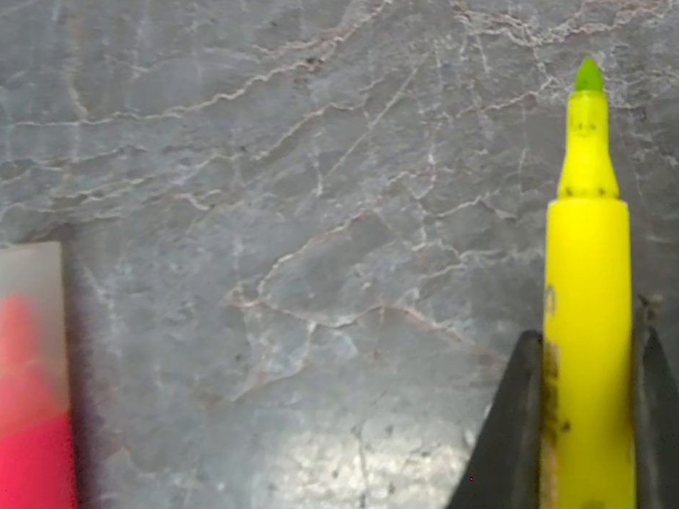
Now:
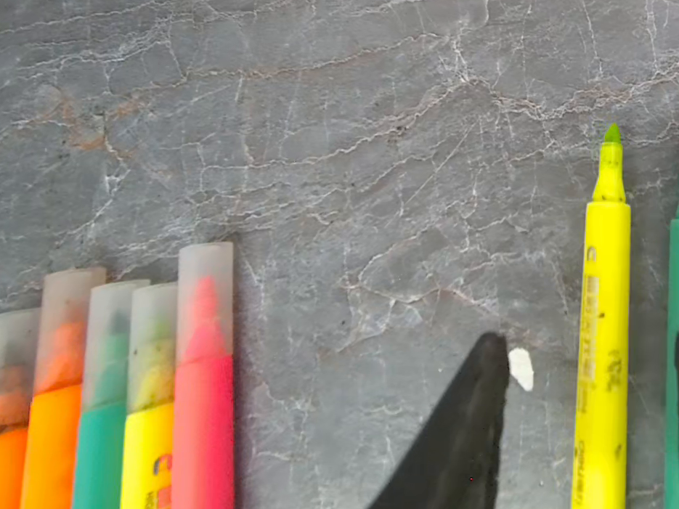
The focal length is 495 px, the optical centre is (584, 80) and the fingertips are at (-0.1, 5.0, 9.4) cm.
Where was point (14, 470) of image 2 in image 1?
out of view
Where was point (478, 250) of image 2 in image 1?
[440, 246]
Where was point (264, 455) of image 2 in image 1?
out of view
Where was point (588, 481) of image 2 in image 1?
out of view
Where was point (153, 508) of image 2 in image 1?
out of view
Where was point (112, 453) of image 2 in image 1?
out of view
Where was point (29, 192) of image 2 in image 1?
out of view
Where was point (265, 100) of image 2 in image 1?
[100, 19]
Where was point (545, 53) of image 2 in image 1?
out of view
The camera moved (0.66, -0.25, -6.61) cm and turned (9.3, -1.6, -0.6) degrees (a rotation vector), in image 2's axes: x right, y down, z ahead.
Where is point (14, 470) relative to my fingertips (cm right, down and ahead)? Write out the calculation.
Same point in image 1: out of view, so can't triangulate
Depth ~ 15.3 cm
Right of the camera ~ -17.7 cm
Down from the camera ~ 11.3 cm
From the fingertips = (right, down, depth) - fingertips = (-17.7, 11.3, 15.3) - (-0.1, 5.0, 9.4) = (-17.6, 6.3, 5.9) cm
Would the fingertips close on that exact spot? no
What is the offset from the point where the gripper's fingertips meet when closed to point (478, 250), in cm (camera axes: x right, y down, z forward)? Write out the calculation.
Same point in image 1: (440, 246)
Lens distortion: small
With the camera's turn undone = (440, 246) rotated by (-9.3, 1.6, 0.6) degrees = (443, 338)
Parallax in y = 338 - 250 = 88 px
Pixels from centre = 338 - 80 = 258 px
Depth = (focal length * move down - pixels from centre * move ahead) / parallax = (495 * (-0.25) - 258 * (-6.61)) / 88 = (-123.75 - (-1705.38)) / 88 = 1581.63 / 88 = 18.0 cm
Right of the camera ~ -3.9 cm
Down from the camera ~ 5.8 cm
From the fingertips = (right, down, depth) - fingertips = (-3.9, 5.8, 18.0) - (-0.1, 5.0, 9.4) = (-3.8, 0.8, 8.6) cm
Would the fingertips close on that exact spot? no
